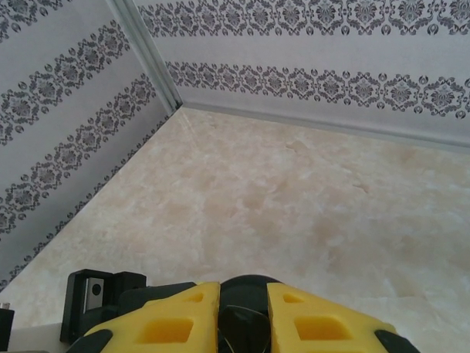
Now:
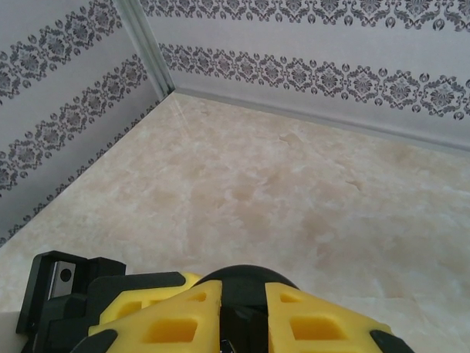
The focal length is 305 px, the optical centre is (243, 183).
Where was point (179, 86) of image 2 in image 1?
[186, 101]
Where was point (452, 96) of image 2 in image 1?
[452, 96]
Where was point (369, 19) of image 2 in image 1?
[365, 28]
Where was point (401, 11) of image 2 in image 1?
[395, 18]
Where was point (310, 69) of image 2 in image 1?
[312, 77]
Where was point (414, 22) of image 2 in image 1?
[408, 29]
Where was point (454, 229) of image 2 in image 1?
[462, 227]
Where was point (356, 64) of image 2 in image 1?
[356, 71]
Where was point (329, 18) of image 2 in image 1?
[326, 29]
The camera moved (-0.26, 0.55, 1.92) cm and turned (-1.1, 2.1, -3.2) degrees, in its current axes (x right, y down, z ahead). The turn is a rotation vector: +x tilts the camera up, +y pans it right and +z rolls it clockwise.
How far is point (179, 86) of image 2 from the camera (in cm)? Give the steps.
Same point in image 1: (186, 101)
Lens distortion: small
With the camera's turn undone = (186, 101) rotated by (1.1, -2.1, 3.2) degrees = (179, 91)
Parallax in y = 91 − 86 = 5 px, too small to triangulate
Depth ≈ 80.7 cm
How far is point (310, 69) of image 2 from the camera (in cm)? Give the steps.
Same point in image 1: (312, 77)
Lens distortion: small
With the camera's turn undone = (312, 77) rotated by (1.1, -2.1, 3.2) degrees = (307, 75)
Parallax in y = 75 − 69 = 6 px, too small to triangulate
Depth ≈ 54.9 cm
